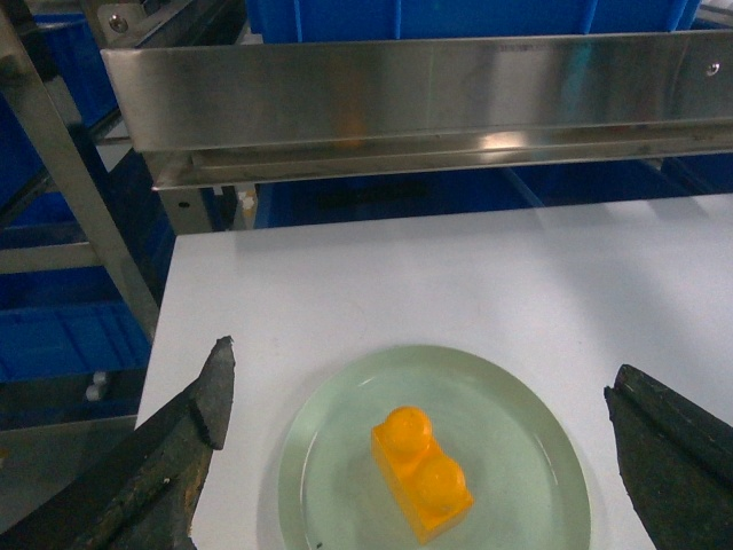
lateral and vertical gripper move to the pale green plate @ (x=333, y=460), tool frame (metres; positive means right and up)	[-0.035, -0.170]
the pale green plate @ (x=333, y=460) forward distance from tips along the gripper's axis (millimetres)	117
